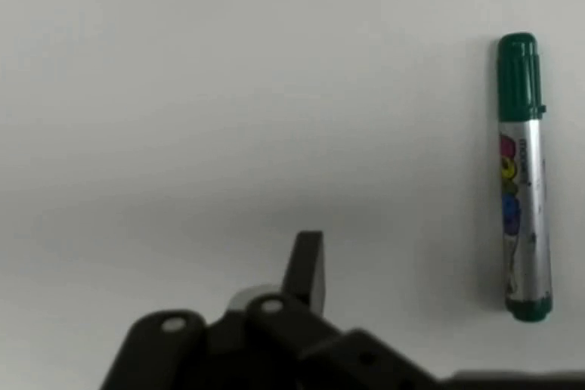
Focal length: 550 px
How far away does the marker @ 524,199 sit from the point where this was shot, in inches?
8.7 inches
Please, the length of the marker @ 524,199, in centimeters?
11.6 centimeters
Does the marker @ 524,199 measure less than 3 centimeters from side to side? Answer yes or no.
yes
